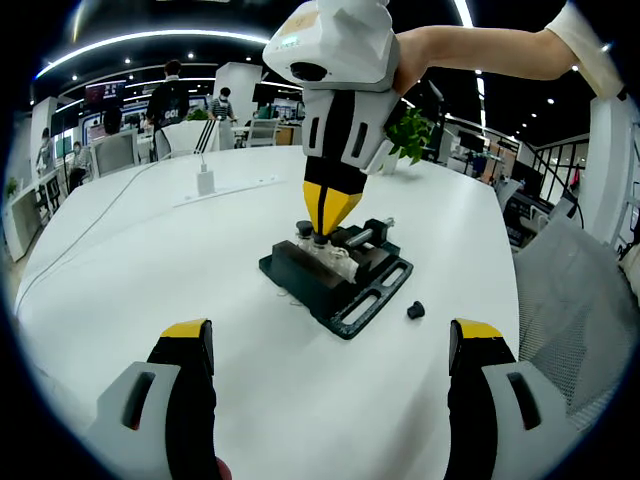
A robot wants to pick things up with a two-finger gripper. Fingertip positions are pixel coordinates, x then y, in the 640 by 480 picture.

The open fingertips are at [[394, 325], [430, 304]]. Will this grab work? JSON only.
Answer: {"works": true}

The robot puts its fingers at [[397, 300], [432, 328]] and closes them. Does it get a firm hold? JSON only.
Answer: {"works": true}

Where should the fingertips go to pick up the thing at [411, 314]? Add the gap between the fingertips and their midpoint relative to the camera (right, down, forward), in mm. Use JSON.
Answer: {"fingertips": [[391, 314], [435, 312]], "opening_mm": 54, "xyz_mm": [90, 83, 195]}

